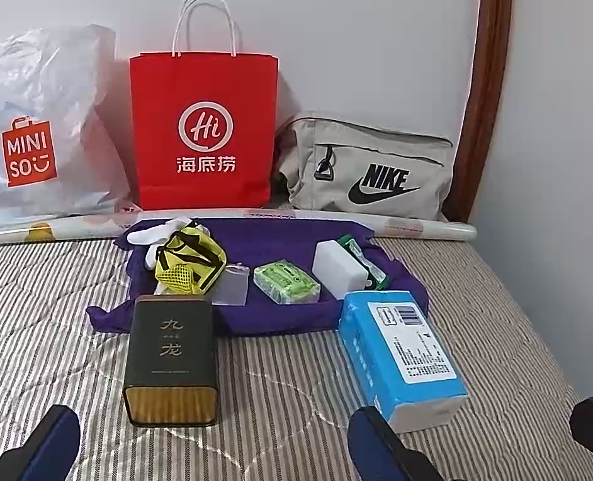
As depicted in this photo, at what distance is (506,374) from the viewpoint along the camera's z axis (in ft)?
1.48

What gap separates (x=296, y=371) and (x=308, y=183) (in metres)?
0.37

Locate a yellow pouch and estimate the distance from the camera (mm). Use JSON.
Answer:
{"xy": [189, 262], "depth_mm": 455}

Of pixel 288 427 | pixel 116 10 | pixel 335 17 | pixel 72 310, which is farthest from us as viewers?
pixel 335 17

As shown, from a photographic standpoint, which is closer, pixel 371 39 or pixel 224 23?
pixel 224 23

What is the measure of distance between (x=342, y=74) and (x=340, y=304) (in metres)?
0.50

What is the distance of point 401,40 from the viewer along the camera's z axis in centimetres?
72.0

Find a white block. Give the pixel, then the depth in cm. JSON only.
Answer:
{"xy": [337, 262], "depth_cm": 49.8}

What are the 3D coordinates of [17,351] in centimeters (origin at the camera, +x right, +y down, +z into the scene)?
(-31.3, 11.7, 34.0)

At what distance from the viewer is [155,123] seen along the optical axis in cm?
56.6

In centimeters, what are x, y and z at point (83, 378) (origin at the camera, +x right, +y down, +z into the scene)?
(-21.5, 13.8, 33.2)

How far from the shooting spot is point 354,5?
658mm

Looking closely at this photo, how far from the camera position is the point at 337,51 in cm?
70.1

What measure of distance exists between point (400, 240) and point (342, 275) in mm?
254

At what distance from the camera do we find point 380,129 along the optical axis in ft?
2.24

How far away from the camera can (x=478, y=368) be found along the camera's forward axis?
449 mm

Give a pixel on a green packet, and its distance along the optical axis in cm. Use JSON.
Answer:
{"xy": [284, 282], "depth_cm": 47.0}

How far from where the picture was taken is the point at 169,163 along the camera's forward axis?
606mm

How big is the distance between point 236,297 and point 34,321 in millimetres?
258

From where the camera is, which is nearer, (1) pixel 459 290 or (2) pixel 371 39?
(1) pixel 459 290
